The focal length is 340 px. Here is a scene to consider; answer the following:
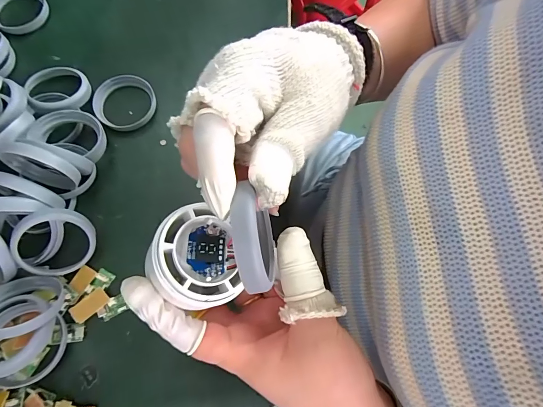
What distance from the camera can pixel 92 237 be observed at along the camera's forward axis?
0.924 ft

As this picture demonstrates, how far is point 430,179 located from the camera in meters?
0.195

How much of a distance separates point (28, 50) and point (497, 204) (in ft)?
1.480

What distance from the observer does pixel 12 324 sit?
0.887 ft

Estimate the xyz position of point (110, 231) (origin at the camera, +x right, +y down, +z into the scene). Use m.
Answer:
(-0.147, 0.026, 0.306)

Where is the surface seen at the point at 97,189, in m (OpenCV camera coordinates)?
(-0.163, -0.014, 0.314)

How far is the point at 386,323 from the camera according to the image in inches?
7.83

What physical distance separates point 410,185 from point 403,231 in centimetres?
2.7

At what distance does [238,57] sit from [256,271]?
0.105m

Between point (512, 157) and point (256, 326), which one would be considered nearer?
point (512, 157)

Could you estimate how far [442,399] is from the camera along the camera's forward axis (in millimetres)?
170

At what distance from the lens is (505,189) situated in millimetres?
172

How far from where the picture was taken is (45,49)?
0.361 metres

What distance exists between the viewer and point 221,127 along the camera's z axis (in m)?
0.156

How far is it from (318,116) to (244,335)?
0.431ft

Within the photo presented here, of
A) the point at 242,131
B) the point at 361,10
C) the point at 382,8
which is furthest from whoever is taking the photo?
the point at 361,10

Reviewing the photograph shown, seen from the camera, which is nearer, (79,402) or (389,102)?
(389,102)

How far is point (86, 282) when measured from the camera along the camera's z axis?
288 mm

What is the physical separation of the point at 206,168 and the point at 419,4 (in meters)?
0.264

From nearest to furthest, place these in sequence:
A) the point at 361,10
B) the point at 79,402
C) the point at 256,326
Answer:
the point at 256,326 < the point at 79,402 < the point at 361,10

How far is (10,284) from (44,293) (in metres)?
0.026

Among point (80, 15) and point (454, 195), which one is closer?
point (454, 195)

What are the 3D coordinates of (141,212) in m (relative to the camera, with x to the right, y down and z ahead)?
(-0.122, 0.008, 0.313)
